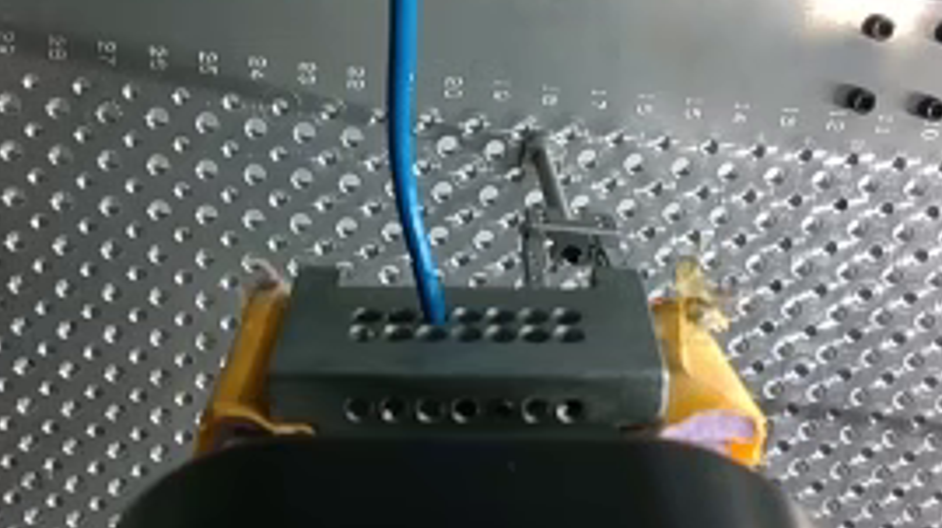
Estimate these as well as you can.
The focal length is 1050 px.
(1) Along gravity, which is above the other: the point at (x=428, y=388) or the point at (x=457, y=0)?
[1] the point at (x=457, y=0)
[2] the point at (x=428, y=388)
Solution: 2
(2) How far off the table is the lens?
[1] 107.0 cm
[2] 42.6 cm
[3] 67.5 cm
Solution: 2
